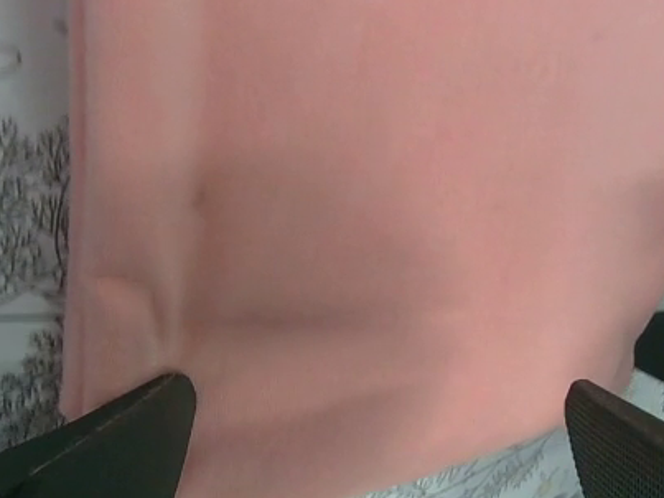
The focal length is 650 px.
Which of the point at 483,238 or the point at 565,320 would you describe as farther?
the point at 565,320

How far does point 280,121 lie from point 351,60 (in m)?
0.02

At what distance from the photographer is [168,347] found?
143 mm

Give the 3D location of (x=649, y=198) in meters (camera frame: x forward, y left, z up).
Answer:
(0.232, -0.117, 0.019)

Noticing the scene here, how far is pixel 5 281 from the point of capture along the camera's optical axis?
0.415 ft

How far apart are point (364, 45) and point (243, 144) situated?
0.04 meters

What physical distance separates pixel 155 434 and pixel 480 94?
119 mm

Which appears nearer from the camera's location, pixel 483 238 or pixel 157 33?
pixel 157 33

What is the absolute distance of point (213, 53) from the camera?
0.431 ft

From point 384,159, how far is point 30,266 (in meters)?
0.08

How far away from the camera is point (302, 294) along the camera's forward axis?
0.16m

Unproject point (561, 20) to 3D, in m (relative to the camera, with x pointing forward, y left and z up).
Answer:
(0.186, -0.065, 0.065)

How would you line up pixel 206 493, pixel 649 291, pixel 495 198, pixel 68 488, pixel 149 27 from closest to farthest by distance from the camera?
pixel 68 488
pixel 149 27
pixel 206 493
pixel 495 198
pixel 649 291

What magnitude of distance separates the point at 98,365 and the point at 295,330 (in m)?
0.05

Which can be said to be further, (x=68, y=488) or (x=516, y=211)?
(x=516, y=211)

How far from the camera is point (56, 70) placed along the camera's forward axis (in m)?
0.12

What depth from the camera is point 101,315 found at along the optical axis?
0.13m

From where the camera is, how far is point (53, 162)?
125 millimetres

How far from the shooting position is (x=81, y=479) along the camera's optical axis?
97 mm

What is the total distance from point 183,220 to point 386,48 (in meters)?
0.06

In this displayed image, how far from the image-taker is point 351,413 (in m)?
0.18

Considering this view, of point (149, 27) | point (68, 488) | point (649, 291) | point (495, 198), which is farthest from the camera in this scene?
point (649, 291)

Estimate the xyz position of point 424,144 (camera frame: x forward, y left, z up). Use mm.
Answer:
(169, -24, 27)
